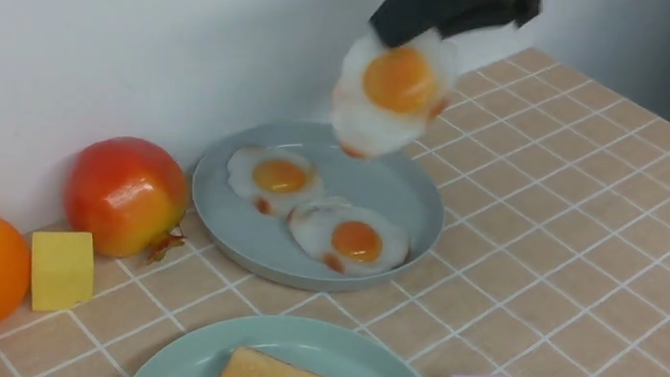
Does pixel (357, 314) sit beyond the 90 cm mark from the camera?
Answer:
nope
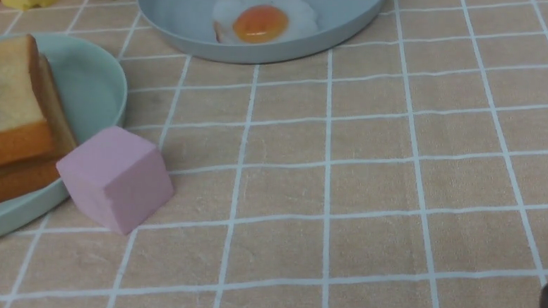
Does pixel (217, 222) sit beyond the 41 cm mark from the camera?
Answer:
nope
